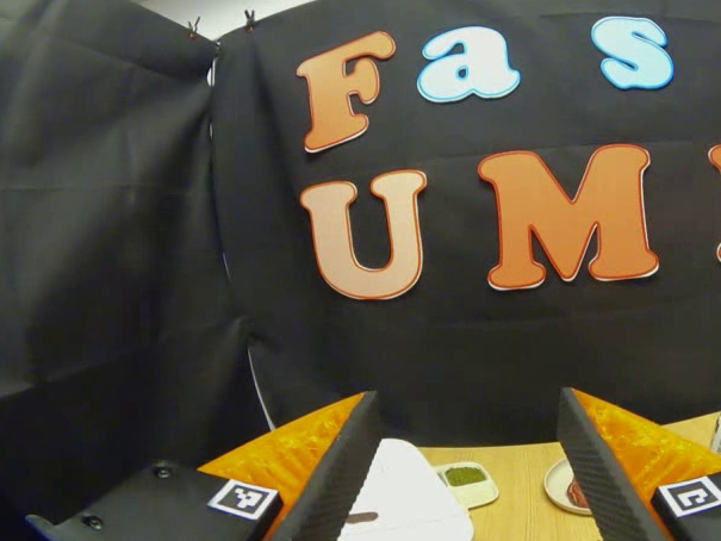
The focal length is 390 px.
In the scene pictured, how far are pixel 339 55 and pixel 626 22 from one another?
72.1cm

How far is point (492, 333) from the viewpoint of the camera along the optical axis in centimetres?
75.5

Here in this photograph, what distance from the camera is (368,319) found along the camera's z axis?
0.899 meters

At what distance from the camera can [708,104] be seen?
46.1cm

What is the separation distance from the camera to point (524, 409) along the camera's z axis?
0.742 meters

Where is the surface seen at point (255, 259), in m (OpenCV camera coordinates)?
(-0.292, -0.031, 1.027)

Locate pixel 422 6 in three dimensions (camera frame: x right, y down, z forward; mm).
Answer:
(103, -751, 739)

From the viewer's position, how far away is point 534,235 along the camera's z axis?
68.8 cm

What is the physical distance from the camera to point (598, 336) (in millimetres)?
644

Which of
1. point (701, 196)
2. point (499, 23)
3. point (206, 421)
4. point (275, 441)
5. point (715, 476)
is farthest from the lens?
point (206, 421)

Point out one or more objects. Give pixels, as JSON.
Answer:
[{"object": "rice cooker", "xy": [398, 532]}]

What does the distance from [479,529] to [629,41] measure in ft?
3.608

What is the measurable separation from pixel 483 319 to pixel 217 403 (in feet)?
2.384

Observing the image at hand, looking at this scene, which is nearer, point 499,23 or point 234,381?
point 499,23

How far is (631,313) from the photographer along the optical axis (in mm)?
605

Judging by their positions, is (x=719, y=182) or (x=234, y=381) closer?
(x=719, y=182)

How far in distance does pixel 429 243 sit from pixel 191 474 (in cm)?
75.2

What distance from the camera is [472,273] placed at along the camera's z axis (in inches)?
29.89
